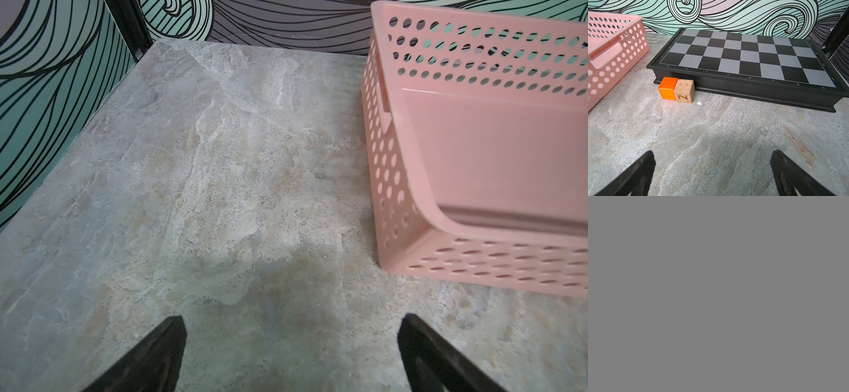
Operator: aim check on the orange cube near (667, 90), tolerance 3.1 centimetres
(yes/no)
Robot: no
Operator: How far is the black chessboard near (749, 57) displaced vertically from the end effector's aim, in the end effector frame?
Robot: 3.2 centimetres up
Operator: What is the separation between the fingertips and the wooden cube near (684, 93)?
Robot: 12.6 centimetres
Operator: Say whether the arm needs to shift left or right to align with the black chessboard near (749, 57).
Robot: right
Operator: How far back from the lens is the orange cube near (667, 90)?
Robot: 21.1 centimetres
